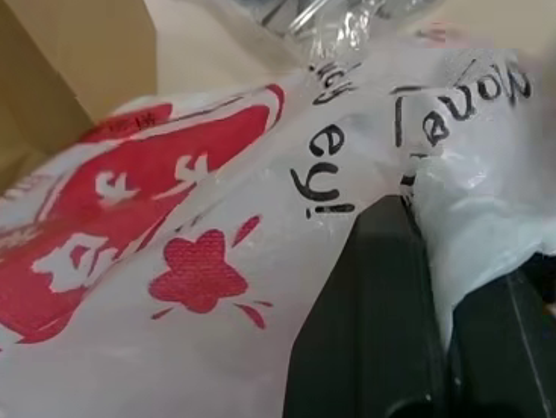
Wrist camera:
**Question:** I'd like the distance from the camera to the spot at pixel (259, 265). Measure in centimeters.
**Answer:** 11.3 cm.

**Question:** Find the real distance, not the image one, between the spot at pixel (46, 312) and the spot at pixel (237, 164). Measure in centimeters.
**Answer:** 5.6 cm.

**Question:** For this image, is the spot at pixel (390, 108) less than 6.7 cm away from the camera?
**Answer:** No.

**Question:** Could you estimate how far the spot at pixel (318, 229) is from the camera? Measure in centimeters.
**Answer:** 11.0 cm.

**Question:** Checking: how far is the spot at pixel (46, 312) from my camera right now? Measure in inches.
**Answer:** 5.6 in.

